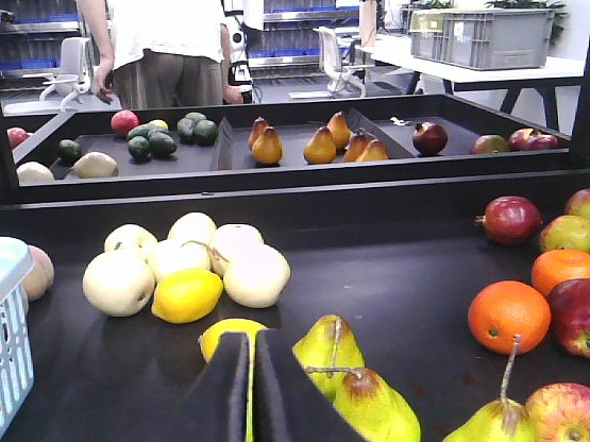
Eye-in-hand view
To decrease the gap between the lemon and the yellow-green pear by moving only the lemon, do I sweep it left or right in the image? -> right
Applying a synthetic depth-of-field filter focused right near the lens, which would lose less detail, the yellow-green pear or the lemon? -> the yellow-green pear
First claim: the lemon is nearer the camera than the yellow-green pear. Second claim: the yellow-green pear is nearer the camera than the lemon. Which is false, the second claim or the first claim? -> the first claim
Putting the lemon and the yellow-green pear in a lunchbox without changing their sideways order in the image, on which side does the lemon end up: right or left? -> left
